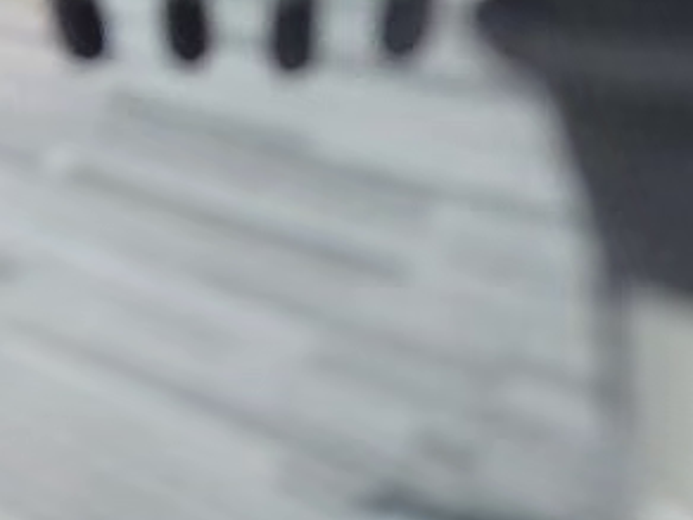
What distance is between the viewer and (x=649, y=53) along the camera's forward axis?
9.6 cm

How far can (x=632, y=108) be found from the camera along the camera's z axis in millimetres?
102

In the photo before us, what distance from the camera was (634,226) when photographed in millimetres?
117

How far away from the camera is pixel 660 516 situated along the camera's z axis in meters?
0.156

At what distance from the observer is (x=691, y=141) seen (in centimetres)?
10.2

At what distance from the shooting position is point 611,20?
0.096 m

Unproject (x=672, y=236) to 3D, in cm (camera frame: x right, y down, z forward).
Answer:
(4.6, -0.3, 11.4)

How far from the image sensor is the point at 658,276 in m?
0.121

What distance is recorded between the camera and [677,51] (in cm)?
9.4

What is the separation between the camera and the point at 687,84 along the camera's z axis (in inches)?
3.79
